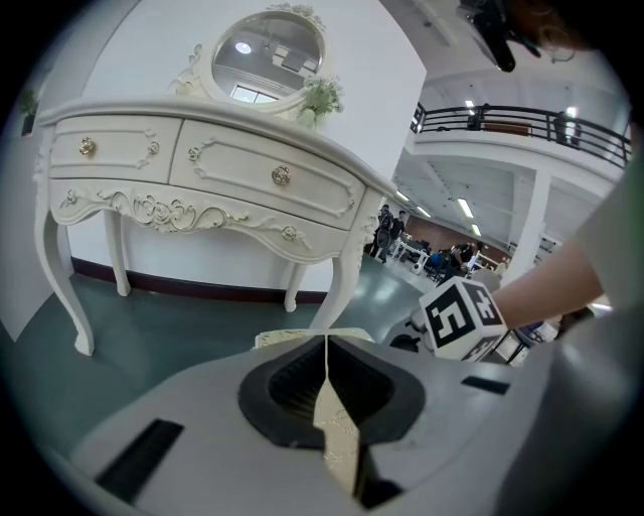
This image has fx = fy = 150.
Q: Give the depth of the white dresser at pixel [200, 172] relative to the camera. A rough figure will do.
A: 0.20 m
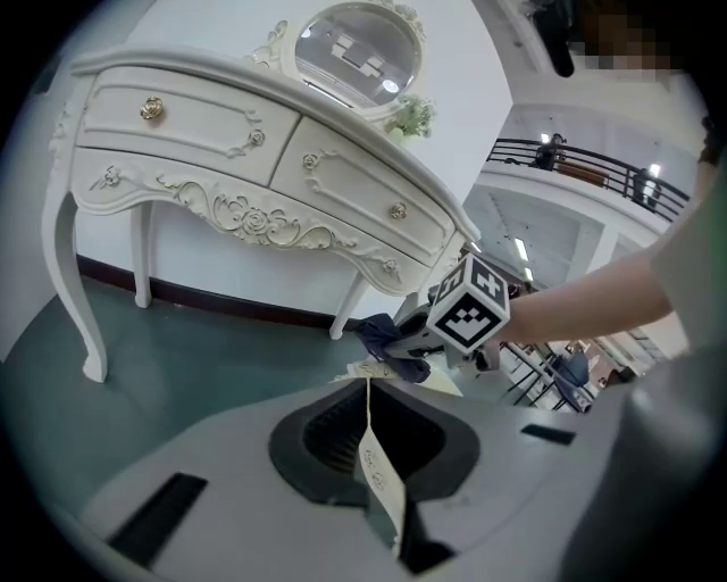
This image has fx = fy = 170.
Q: Give the depth of the ornate white dressing table at pixel [228, 158] relative to the camera. A rough figure will do.
A: 0.16 m
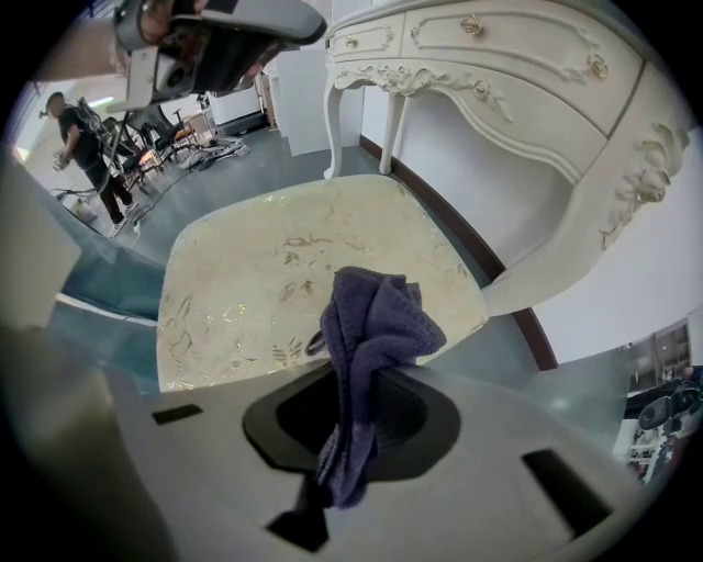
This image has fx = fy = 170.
Q: Give the depth of the seat at pixel [265, 274] relative to the camera. A rough figure will do.
A: 0.13 m
